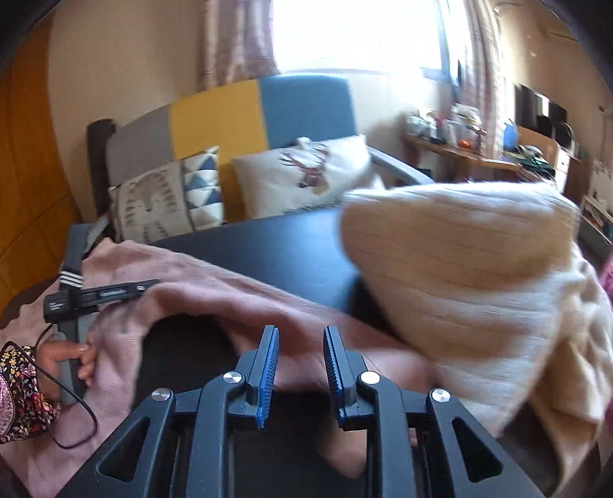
Of the spot at (289, 358) and the spot at (259, 110), the shallower in depth is the spot at (289, 358).
Along the camera's viewing axis, the spot at (292, 286) is 0.316 m out.
Comparing the spot at (274, 74) with the spot at (367, 88), the nearer to the camera is the spot at (274, 74).
